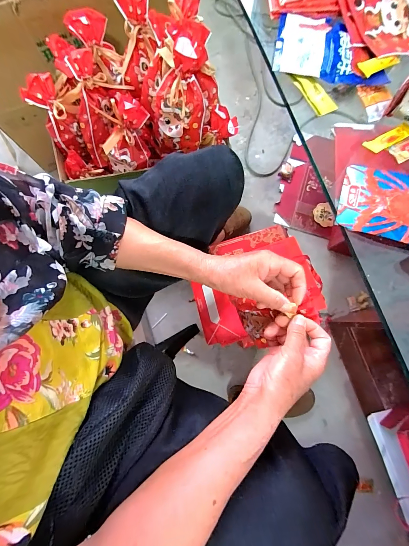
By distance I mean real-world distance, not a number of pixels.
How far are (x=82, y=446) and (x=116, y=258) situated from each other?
0.222 meters

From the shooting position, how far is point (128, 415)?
0.313 metres

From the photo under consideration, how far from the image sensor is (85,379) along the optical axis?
11.63 inches

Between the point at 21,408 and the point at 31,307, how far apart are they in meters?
0.085

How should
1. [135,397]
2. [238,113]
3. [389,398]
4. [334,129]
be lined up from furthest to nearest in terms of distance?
[238,113] > [334,129] > [389,398] > [135,397]

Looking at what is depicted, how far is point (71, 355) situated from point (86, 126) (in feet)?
1.541

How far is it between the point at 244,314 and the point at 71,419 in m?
0.320

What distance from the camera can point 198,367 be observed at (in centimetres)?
75.0

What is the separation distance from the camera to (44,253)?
0.840ft

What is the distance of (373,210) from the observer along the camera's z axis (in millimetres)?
332

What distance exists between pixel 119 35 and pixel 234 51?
0.619 m

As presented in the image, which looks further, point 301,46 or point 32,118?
point 32,118

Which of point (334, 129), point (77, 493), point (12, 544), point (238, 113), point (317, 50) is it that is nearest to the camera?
point (12, 544)

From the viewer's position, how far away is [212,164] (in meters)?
0.315

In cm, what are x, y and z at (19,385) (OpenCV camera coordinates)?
(-16.3, 9.9, 21.5)

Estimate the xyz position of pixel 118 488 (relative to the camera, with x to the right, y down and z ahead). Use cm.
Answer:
(-9.7, 24.2, 27.3)

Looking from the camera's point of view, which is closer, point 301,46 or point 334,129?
point 301,46

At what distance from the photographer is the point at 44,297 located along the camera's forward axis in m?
0.228

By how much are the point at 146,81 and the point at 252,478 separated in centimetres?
68.6

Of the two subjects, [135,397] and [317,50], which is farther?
[317,50]

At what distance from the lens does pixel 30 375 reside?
225mm

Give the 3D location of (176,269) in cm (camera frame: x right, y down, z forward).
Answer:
(-3.6, -0.5, 31.3)

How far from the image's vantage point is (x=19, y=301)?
214 millimetres
